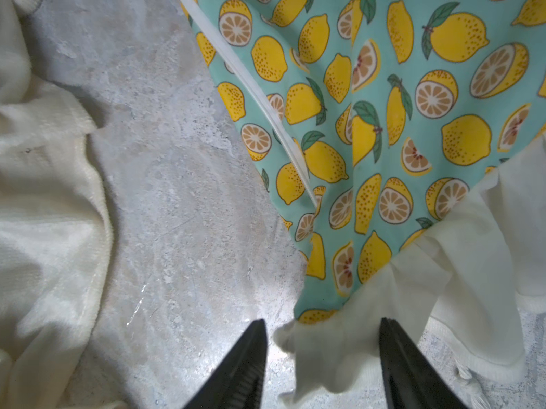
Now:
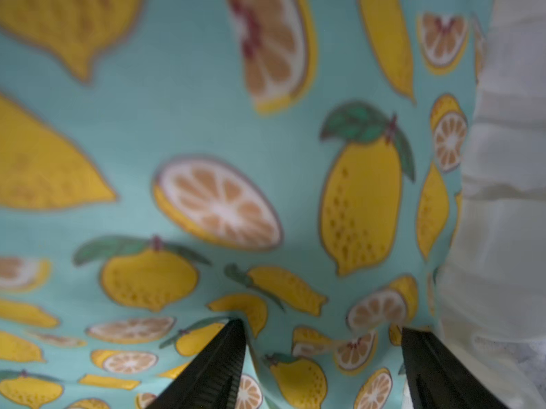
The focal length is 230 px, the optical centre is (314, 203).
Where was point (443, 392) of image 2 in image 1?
on the gripper
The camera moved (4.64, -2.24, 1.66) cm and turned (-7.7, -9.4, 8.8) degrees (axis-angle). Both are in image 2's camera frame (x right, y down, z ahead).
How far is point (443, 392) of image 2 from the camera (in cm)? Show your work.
In image 1: it moves with the camera, so can't triangulate
Depth by eye ≈ 6.9 cm
